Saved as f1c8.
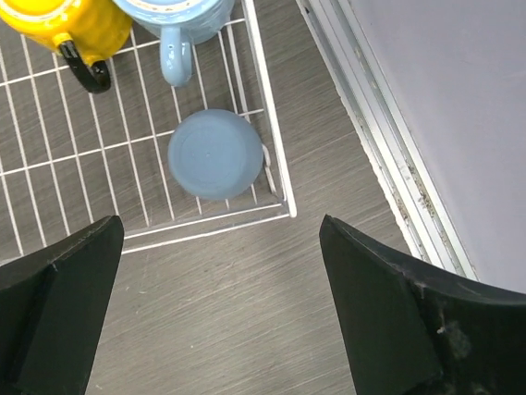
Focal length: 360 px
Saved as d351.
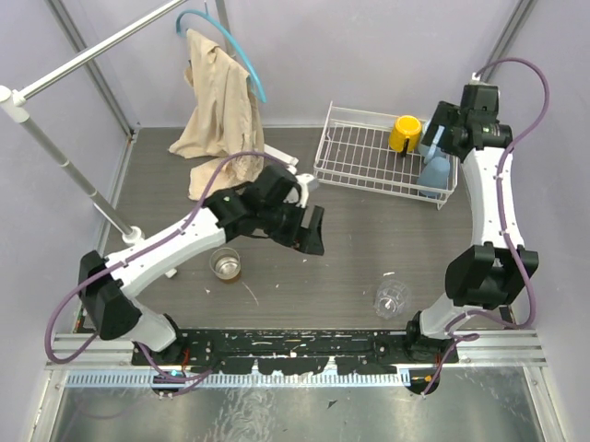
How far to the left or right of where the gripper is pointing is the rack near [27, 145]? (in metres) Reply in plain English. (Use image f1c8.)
Around 0.216 m left.

